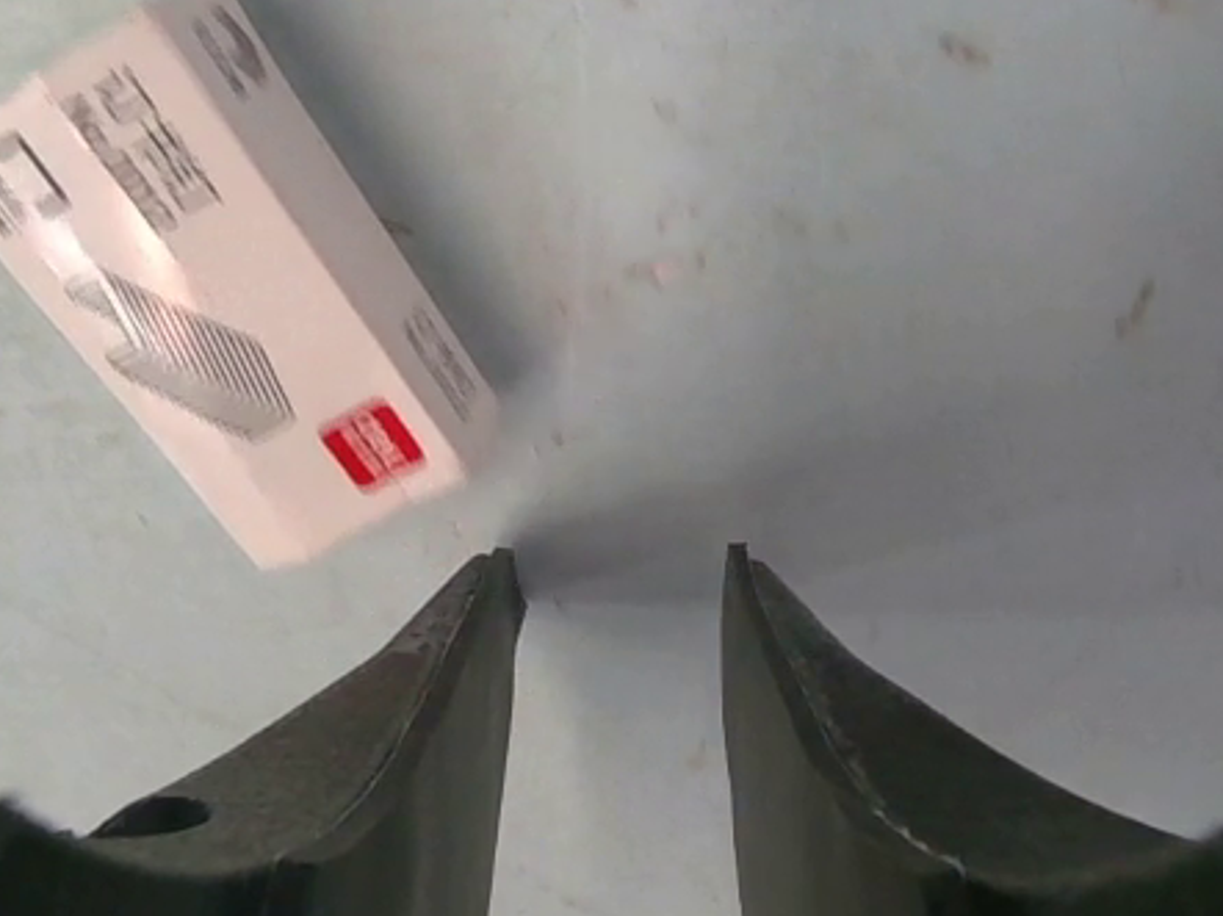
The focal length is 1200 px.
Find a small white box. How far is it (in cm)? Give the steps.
Location: (148, 184)
Opposite edges: (63, 57), (366, 520)
Size in the image = √((366 − 63)² + (520 − 57)²) = 553 px
Real size ≈ 5.2 cm
Distance from the camera = focal length × real size ÷ size in the image = 1200 × 5.2 ÷ 553 = 11.3 cm
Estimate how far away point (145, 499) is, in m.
0.147
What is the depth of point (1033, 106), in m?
0.125
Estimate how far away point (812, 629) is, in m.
0.113
